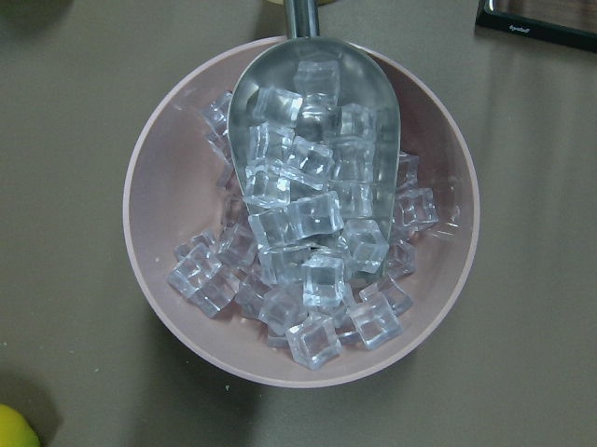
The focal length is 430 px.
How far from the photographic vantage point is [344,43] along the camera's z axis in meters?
0.25

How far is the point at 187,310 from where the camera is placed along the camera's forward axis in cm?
26.2

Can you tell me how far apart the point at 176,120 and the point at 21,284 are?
0.624 ft

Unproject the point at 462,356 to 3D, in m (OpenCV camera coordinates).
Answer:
(0.123, 0.102, 0.327)

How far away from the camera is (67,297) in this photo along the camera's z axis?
0.33 meters

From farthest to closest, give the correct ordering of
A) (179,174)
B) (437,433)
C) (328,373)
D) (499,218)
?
(499,218) > (437,433) > (179,174) > (328,373)

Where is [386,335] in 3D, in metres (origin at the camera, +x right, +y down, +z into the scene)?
(0.051, 0.067, 0.254)

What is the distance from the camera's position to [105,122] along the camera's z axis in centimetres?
35.0

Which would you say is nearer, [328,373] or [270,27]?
[328,373]

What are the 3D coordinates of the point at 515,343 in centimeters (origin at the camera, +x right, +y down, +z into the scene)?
(16.4, 9.3, 32.9)

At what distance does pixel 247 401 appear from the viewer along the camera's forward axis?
32.2 cm

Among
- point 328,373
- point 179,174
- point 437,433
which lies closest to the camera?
point 328,373

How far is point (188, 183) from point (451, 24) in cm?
25.5

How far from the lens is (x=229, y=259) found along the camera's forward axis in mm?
277

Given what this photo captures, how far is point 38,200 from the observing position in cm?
34.1

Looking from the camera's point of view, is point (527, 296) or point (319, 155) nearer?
point (319, 155)

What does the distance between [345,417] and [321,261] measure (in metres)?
0.14

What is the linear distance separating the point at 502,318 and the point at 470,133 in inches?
5.82

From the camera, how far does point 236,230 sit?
27.9 cm

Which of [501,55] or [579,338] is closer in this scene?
[579,338]

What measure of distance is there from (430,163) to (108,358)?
0.900 feet

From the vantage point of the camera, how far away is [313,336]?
254 millimetres

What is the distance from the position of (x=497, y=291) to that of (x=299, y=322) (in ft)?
0.56
